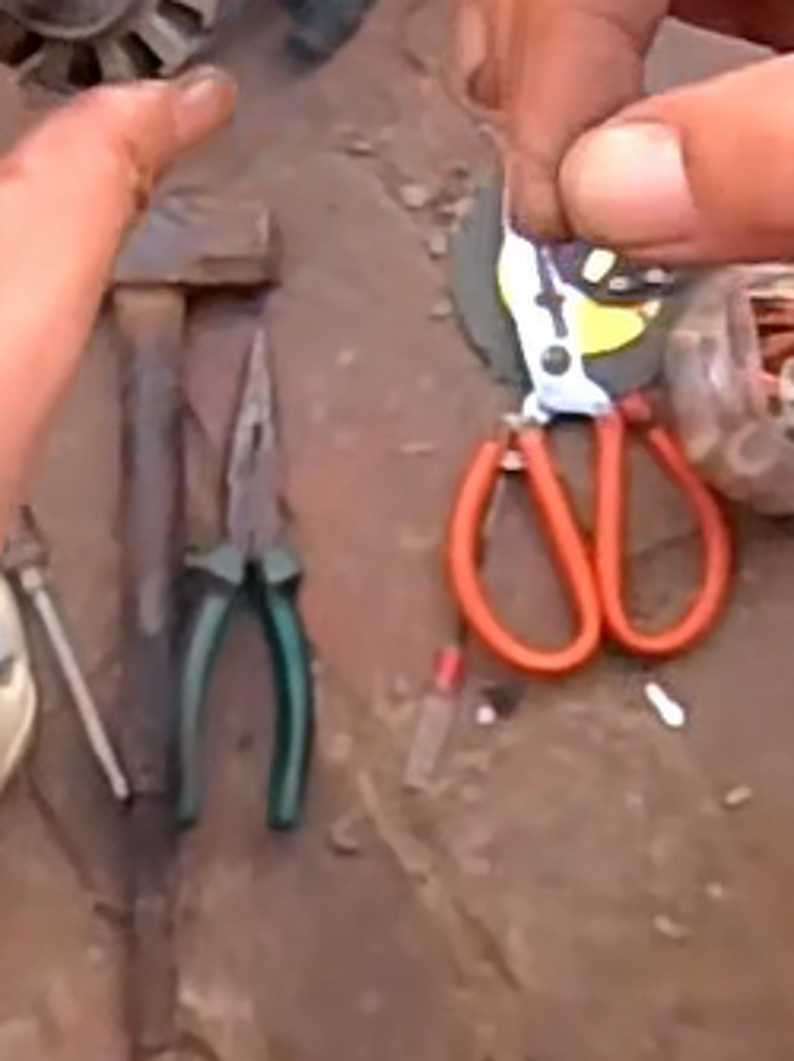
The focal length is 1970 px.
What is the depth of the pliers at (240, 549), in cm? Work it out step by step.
Opposite edges: (255, 329), (290, 831)
Physical size across the view ≈ 19.6 cm
Size in the image = √((290 − 255)² + (831 − 329)²) = 503 px
Depth = focal length × physical size / size in the image = 1970 × 19.6 / 503 = 76.8 cm
